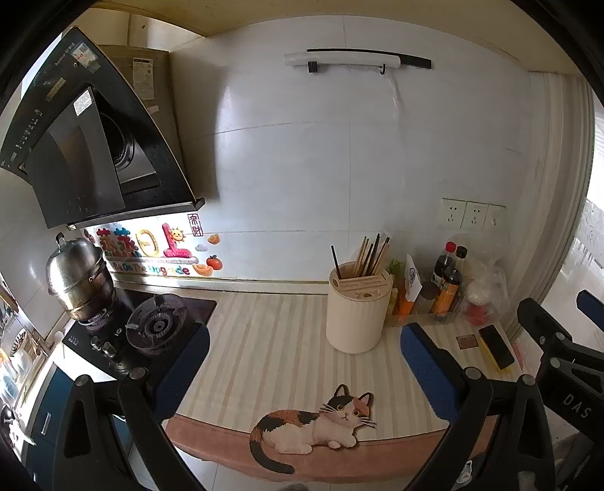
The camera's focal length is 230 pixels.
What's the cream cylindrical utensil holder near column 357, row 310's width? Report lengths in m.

about 0.128 m

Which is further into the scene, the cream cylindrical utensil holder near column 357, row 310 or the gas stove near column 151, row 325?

the gas stove

